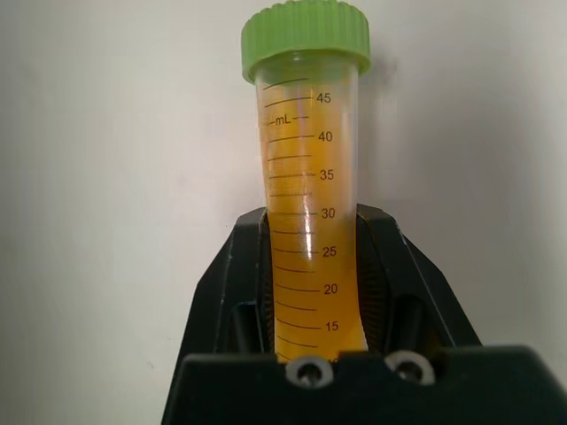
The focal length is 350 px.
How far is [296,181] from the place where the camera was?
0.278 ft

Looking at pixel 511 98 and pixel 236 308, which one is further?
pixel 511 98

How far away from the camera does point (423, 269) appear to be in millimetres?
69

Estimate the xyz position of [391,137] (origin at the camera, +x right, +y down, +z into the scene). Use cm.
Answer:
(3.7, -2.4, 11.7)

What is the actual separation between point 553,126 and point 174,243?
0.14 meters

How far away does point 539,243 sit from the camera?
12.2cm

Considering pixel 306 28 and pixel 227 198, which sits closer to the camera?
pixel 306 28

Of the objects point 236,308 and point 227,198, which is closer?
point 236,308

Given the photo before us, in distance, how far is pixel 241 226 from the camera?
0.288 ft

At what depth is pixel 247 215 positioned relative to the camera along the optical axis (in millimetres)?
98

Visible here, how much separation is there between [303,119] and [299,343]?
0.06 m

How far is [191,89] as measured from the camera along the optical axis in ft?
0.38

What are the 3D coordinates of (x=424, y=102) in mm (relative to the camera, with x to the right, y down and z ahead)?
(49, -37, 120)

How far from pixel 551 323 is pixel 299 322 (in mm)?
96

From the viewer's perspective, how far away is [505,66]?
124 mm

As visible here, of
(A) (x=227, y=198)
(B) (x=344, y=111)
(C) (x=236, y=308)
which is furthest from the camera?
(A) (x=227, y=198)

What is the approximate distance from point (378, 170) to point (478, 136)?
0.04 meters

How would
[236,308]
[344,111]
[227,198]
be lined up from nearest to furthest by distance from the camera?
1. [236,308]
2. [344,111]
3. [227,198]

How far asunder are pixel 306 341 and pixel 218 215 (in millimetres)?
54

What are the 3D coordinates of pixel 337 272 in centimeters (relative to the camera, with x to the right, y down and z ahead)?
(1.4, 1.5, 8.6)

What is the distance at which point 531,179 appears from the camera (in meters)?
0.12

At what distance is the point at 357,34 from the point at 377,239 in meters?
0.05

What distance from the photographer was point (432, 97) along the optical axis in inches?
4.74
